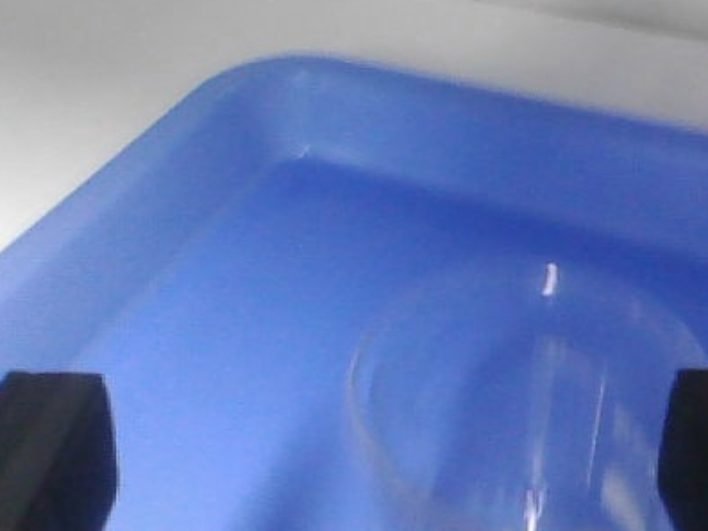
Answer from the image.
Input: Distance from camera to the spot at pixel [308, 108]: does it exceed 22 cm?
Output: yes
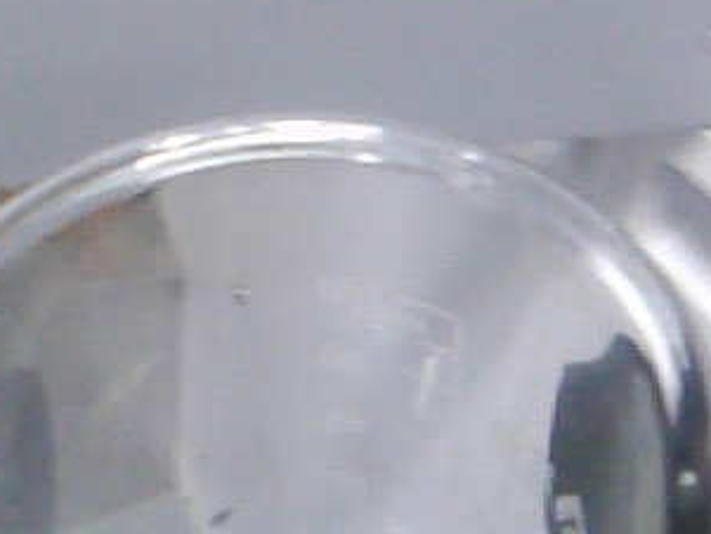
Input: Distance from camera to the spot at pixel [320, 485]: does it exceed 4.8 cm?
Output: yes
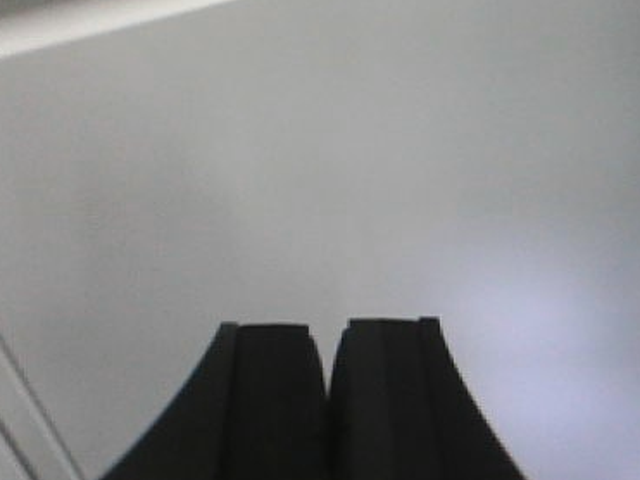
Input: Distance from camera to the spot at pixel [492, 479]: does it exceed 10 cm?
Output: no
